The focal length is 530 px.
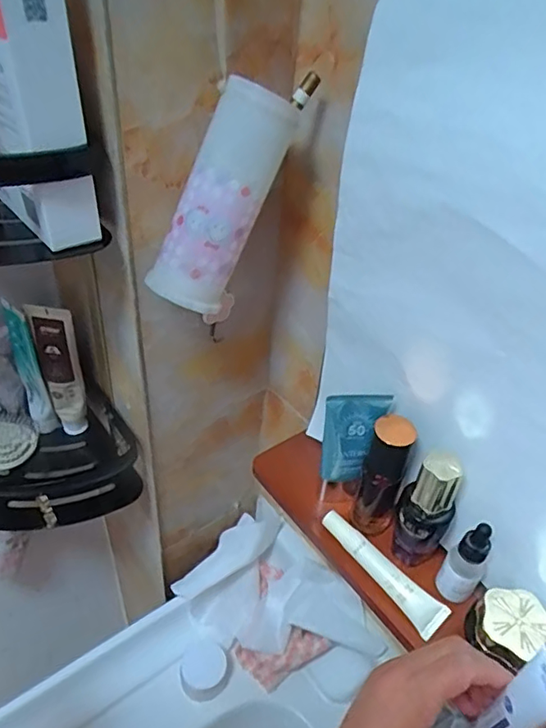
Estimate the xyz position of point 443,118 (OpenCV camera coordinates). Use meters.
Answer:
(0.099, -0.142, 0.308)

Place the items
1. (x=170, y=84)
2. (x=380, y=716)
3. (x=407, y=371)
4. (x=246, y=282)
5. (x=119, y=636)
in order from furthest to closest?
(x=119, y=636) > (x=246, y=282) > (x=407, y=371) > (x=170, y=84) > (x=380, y=716)

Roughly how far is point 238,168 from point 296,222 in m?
0.12

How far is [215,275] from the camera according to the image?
0.40m

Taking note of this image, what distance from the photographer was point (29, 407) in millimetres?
621

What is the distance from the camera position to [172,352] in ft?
1.65

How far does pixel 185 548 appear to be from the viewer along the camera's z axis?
70.4 cm

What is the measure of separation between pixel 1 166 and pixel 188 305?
14.8cm

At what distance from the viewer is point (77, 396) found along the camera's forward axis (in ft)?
1.98

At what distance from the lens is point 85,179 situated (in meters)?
0.34

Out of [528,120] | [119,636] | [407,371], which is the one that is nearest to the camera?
[528,120]

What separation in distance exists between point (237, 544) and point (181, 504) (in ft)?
0.28

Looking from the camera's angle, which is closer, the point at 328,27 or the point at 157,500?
the point at 328,27

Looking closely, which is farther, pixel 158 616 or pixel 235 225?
pixel 158 616

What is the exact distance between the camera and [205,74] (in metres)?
0.38

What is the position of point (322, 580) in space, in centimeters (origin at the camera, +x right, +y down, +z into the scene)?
(5.8, 25.2, 61.9)

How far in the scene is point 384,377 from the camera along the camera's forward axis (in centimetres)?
43.1

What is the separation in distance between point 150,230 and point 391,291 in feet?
0.62

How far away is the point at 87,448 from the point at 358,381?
355mm

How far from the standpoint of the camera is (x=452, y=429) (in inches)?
15.53

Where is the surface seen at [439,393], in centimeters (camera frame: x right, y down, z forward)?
(12.3, 2.2, 39.1)

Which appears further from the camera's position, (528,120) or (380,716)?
(380,716)

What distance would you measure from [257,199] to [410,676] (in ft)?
1.08
